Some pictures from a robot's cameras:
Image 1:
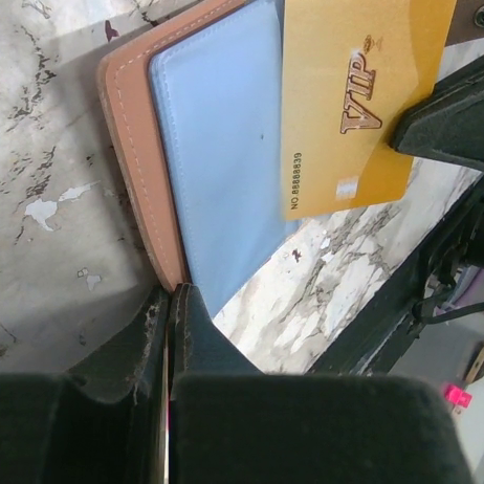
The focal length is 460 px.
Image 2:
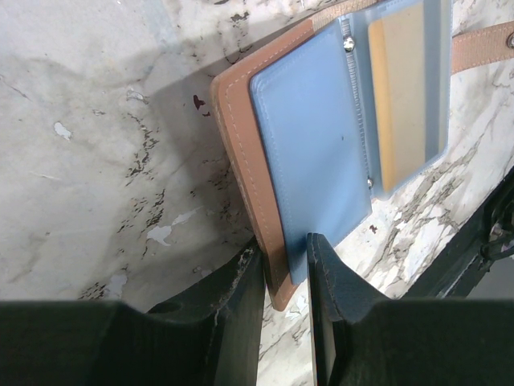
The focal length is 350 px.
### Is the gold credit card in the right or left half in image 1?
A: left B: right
B: right

